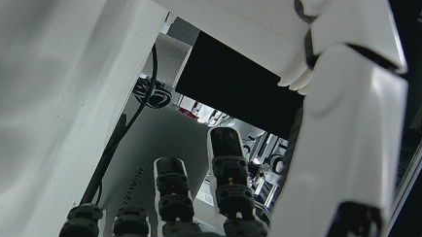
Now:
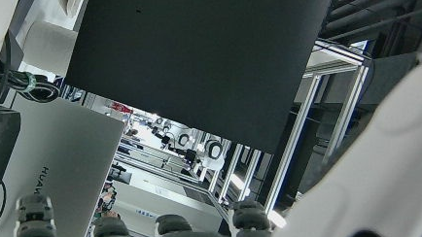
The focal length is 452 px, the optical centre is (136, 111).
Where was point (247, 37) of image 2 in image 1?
hidden
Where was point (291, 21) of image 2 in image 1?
[414, 49]
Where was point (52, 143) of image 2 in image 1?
[149, 146]
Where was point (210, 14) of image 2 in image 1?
hidden
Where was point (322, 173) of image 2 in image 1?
on the gripper
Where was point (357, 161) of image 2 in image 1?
on the gripper
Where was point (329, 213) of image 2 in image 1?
on the gripper
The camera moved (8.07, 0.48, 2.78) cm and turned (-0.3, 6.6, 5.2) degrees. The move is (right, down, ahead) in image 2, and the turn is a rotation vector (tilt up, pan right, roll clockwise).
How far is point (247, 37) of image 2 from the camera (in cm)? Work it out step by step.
In image 1: hidden, so can't triangulate
Depth ~ 61.1 cm
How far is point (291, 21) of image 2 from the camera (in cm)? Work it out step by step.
In image 1: (414, 49)
Lens distortion: small
With the camera's turn undone = (414, 49) rotated by (0.3, -6.6, -5.2) degrees = (341, 29)
Shift in x = 341 - 291 = 50 px
Pixels from centre = 341 - 136 = 205 px
Depth = (focal length * move right - pixels from centre * move ahead) / shift = (452 * 8.07 - 205 * 2.78) / 50 = (3647.64 - 569.9) / 50 = 3077.74 / 50 = 61.6 cm
